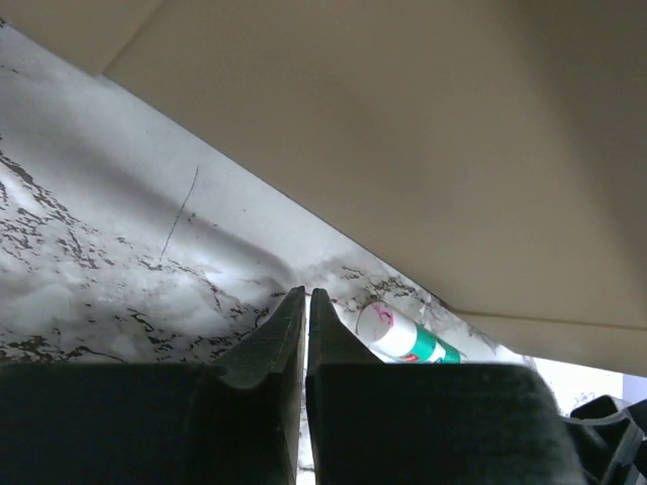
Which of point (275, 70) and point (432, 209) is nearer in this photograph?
point (275, 70)

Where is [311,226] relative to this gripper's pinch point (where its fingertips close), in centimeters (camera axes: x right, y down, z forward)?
(0.0, -2.8, 2.0)

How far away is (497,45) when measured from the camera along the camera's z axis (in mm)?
68

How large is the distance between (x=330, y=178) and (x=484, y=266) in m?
0.075

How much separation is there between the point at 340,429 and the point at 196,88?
10.1 centimetres

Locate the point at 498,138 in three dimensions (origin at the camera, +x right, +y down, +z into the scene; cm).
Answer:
(3.9, -2.5, 8.9)

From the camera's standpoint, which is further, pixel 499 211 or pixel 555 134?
pixel 499 211

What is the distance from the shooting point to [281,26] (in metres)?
0.078

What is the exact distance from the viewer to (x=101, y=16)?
0.291 ft

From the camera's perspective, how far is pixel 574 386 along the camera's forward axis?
0.439 metres

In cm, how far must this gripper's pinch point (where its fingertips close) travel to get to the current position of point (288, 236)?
2.7

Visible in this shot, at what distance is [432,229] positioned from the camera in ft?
0.473

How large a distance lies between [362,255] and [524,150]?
0.354ft

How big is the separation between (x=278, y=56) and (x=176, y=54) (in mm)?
28

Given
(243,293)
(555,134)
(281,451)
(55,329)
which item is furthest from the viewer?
(243,293)

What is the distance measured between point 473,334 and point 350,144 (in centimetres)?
20.5

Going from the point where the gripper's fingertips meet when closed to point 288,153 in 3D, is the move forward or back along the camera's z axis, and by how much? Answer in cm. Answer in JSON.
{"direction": "back", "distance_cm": 2.4}

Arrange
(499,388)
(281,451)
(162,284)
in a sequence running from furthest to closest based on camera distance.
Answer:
(162,284)
(281,451)
(499,388)

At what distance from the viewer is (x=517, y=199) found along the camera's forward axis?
0.356ft

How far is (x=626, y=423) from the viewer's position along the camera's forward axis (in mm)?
253

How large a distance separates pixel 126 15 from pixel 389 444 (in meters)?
0.100

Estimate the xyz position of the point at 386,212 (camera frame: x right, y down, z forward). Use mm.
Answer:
(22, -13, 143)

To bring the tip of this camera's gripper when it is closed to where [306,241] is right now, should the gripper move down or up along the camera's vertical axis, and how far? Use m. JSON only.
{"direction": "up", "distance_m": 0.021}

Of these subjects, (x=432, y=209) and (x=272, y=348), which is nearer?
(x=272, y=348)

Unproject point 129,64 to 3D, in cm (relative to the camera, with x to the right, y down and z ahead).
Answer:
(-5.2, -4.9, 10.4)

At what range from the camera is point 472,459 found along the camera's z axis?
3.0 cm

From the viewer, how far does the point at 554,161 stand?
9.0cm
